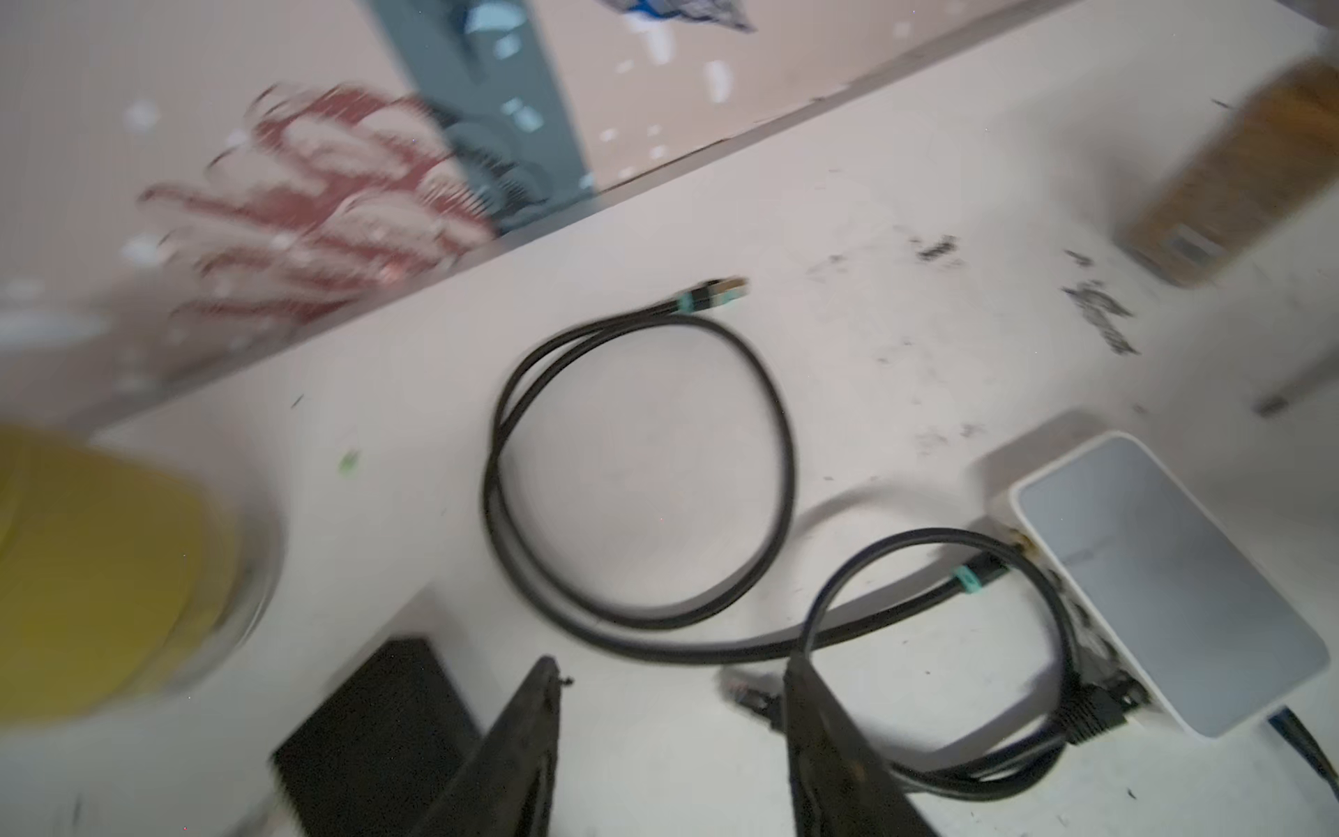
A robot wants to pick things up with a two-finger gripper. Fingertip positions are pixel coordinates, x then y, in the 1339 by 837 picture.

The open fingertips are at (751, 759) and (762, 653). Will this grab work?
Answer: No

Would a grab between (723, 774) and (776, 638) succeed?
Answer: No

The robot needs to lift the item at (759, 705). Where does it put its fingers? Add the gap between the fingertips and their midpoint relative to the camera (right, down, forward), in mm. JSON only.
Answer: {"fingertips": [[718, 686], [785, 712]], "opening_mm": 30, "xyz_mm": [38, 123, 212]}

